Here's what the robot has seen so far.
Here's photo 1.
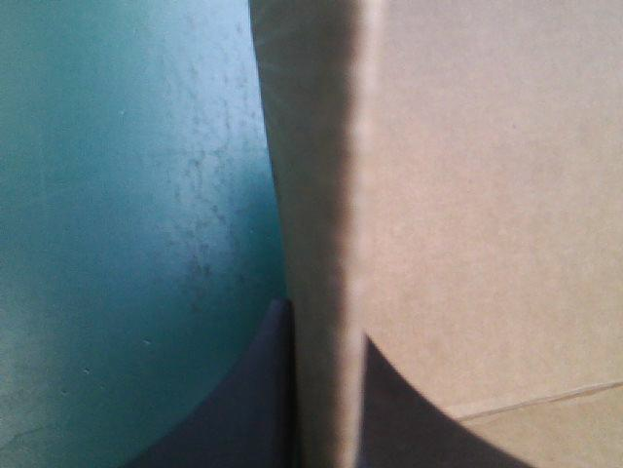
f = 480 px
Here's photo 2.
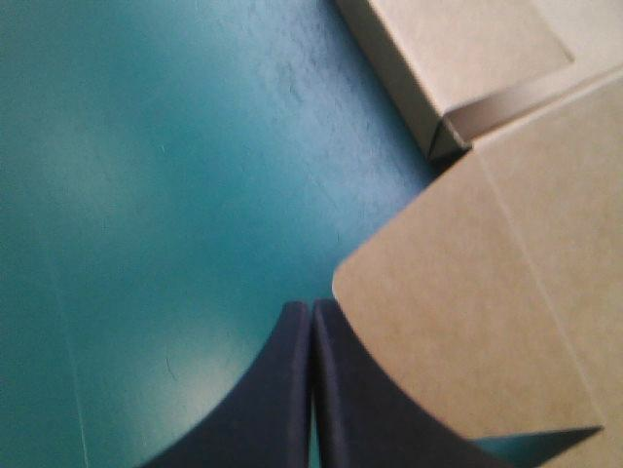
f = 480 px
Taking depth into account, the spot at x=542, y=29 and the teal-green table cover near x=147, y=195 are 29.7 centimetres apart.
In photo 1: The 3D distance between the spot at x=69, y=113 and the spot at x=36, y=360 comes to 12.5 centimetres.
